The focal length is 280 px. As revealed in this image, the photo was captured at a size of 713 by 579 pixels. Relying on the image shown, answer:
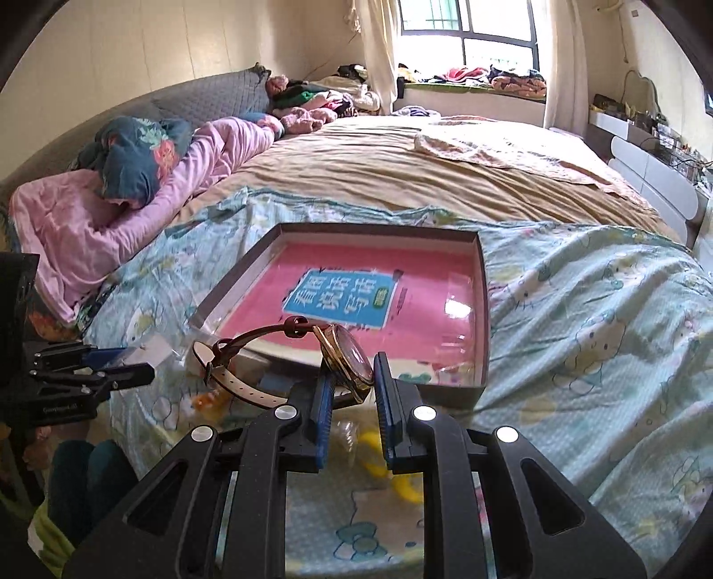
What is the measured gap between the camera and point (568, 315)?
23.6 centimetres

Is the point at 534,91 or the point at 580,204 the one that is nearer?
the point at 580,204

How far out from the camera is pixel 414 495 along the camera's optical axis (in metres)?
0.143

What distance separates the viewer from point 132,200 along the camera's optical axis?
1.547ft

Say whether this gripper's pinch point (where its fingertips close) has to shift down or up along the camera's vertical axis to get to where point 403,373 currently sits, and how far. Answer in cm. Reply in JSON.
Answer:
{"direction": "down", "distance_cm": 3.6}

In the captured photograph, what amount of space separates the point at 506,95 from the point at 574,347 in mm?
2762

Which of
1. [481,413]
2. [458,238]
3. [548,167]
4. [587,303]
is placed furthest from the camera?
[548,167]

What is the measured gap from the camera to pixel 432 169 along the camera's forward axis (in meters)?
0.614

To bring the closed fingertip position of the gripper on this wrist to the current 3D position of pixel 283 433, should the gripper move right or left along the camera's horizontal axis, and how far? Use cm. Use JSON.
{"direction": "left", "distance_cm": 2.1}

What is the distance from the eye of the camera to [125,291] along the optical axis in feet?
1.309

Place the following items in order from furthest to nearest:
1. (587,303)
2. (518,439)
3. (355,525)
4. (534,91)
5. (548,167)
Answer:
1. (534,91)
2. (548,167)
3. (587,303)
4. (355,525)
5. (518,439)

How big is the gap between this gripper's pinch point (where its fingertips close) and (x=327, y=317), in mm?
170

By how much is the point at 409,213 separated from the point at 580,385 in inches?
14.33

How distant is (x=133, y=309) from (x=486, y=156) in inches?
35.65

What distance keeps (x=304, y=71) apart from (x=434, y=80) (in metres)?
1.336

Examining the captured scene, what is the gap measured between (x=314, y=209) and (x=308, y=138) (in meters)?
0.916

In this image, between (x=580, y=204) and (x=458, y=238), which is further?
(x=580, y=204)

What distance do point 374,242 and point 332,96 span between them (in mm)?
1918

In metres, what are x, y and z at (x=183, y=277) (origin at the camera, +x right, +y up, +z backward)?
(-0.301, 0.027, -0.416)

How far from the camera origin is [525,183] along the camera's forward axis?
510 mm

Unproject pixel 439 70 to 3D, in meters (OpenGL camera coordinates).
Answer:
(0.908, 2.372, -2.089)

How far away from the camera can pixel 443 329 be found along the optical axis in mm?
261

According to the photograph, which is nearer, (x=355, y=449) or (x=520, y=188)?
(x=355, y=449)

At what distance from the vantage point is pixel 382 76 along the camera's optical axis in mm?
1888

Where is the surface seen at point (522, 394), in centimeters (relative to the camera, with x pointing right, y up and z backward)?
(14.7, -8.9, -19.3)

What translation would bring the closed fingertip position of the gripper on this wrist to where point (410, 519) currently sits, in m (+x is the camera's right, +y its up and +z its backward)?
(0.038, -0.120, -0.008)

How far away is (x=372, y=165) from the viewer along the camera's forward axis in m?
0.687
